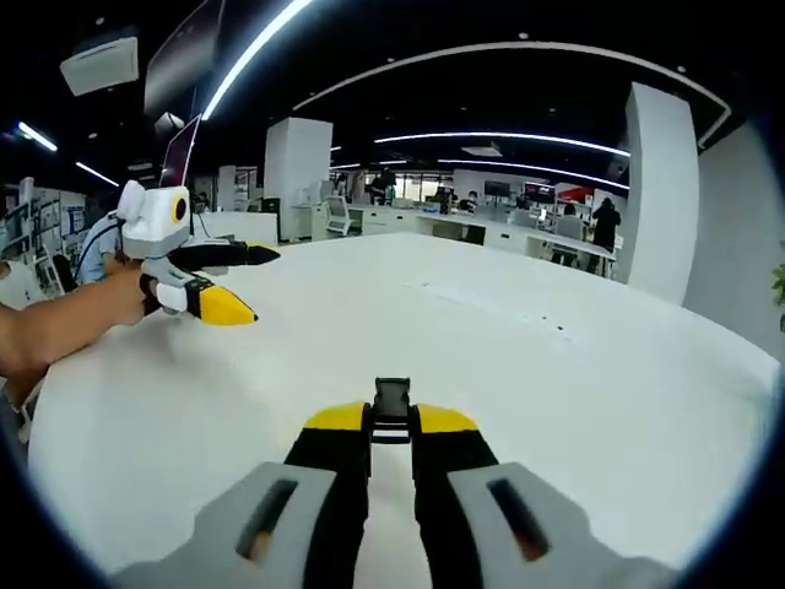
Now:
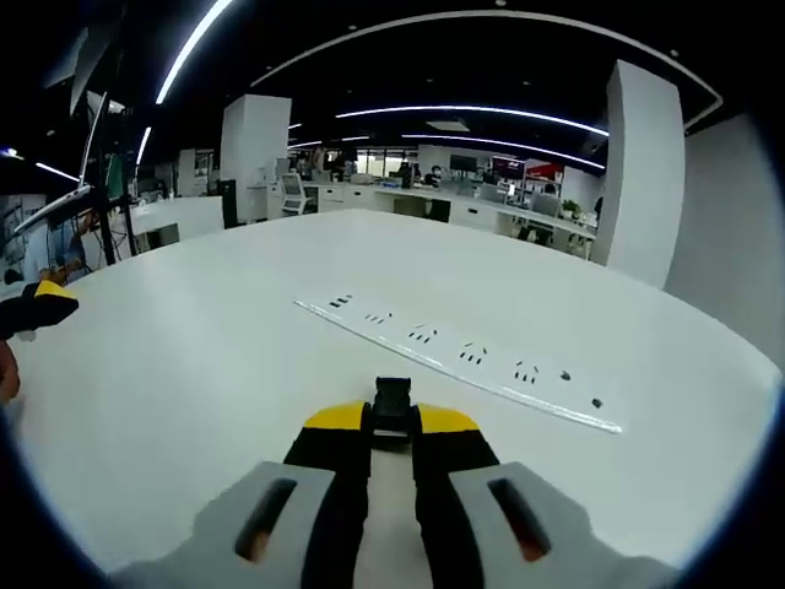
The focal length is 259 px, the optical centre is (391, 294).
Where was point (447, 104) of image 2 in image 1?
[480, 131]
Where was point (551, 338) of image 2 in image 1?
[541, 307]
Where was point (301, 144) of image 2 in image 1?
[340, 165]
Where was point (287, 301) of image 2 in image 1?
[395, 284]
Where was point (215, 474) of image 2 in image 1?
[391, 339]
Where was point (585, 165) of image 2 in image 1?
[613, 187]
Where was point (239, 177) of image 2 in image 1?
[283, 196]
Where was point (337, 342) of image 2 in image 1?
[431, 301]
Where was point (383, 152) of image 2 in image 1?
[419, 176]
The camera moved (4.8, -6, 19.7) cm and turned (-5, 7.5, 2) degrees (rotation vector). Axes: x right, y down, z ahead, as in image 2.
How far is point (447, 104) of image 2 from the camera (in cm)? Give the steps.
Match in image 1: (480, 131)
Lens distortion: too large to triangulate
Depth: about 357.1 cm
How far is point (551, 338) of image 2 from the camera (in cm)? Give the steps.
Match in image 1: (541, 307)
Lens distortion: too large to triangulate
Depth: about 20.0 cm
